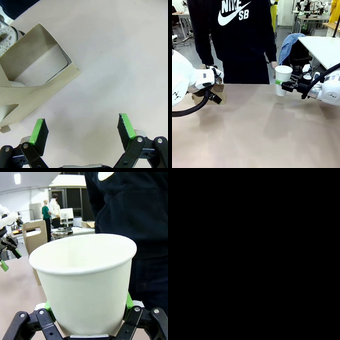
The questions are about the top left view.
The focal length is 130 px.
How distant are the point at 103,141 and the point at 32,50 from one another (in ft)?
0.717

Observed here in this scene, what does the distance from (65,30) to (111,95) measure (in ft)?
0.546

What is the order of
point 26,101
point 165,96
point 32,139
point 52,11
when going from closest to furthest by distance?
point 32,139, point 26,101, point 165,96, point 52,11

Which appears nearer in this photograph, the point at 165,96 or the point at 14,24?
the point at 165,96

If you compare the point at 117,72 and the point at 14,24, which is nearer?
the point at 117,72

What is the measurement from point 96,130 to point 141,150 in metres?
0.161

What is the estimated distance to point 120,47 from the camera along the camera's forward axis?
0.794 ft

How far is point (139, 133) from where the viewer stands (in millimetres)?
103

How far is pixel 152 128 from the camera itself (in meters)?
0.221

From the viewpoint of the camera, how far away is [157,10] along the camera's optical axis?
0.786 ft

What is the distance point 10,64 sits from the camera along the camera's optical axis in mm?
199

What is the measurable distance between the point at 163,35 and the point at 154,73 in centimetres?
9.7

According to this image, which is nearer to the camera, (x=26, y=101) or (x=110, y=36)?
(x=26, y=101)

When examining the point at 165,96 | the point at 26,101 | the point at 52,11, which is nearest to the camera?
the point at 26,101

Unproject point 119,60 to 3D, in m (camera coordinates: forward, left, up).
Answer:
(0.240, -0.070, 0.047)

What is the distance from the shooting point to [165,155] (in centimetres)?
7.0

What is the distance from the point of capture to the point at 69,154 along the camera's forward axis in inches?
9.22

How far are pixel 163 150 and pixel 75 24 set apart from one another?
26.9 cm

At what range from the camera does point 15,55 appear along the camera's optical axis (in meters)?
0.190

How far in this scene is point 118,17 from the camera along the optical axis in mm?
248

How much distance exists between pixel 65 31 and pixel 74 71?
10.7 centimetres

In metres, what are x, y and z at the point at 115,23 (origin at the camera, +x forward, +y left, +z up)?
(0.248, -0.068, 0.131)

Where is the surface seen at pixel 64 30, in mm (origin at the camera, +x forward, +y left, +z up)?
(258, 42, 117)
